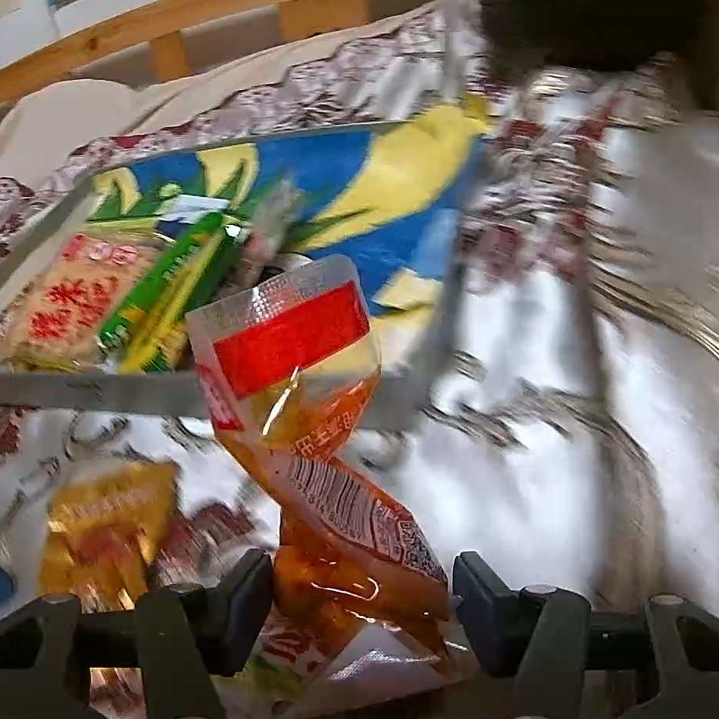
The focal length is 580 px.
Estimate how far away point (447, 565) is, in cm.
17.7
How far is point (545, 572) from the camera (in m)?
0.16
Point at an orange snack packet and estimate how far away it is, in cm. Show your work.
Position in the image: (285, 354)
Edge pixels: (265, 283), (365, 625)
Span in pixels = sqrt((365 - 265)^2 + (625 - 283)^2) = 356 px
Physical span: about 7.7 cm
Distance from the camera = focal length * physical span / span in pixels = 580 * 7.7 / 356 = 12.5 cm
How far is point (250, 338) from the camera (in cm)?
11.3
